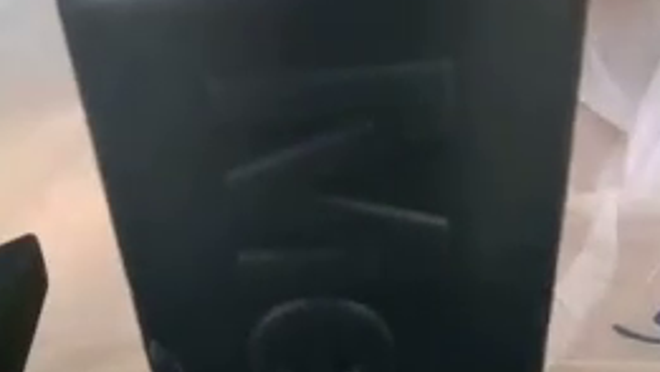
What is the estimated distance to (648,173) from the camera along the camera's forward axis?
183mm

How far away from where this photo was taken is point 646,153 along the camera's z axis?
188 mm

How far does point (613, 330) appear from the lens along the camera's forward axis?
14.7 cm

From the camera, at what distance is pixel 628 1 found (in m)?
0.20

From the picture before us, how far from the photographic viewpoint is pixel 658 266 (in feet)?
0.53

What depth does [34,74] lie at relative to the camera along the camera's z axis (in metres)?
0.16

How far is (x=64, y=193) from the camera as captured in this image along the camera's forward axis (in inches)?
6.55

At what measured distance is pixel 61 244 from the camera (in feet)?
0.52
